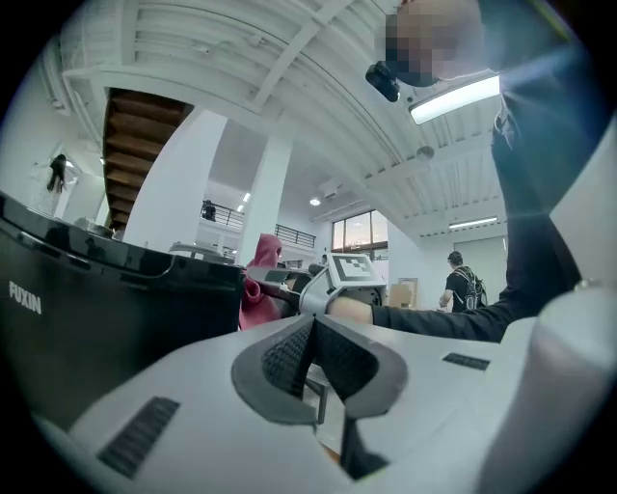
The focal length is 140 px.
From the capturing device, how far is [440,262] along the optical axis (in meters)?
3.835

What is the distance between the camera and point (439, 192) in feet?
7.312

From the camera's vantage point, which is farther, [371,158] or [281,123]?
[371,158]

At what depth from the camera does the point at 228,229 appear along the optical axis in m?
5.942

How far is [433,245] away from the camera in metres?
4.112

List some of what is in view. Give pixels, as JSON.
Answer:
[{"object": "person", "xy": [461, 283]}, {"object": "pink cloth", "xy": [257, 313]}]

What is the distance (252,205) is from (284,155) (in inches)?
24.77

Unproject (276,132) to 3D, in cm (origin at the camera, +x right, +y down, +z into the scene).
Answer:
(-35.5, -109.8, 122.3)

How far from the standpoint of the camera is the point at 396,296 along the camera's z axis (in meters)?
4.503

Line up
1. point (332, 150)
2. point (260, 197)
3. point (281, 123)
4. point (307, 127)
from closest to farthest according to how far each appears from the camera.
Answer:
point (260, 197)
point (281, 123)
point (307, 127)
point (332, 150)

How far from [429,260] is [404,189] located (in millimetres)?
3230

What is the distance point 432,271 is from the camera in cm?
397.1

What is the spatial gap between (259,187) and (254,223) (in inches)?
11.67

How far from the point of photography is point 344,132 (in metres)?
1.546

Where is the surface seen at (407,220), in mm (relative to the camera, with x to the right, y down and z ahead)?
(2516, -600, 3431)

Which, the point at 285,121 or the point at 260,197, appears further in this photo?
the point at 285,121

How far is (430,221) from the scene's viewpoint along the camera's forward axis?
302.0 centimetres

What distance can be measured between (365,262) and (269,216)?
3.266 ft
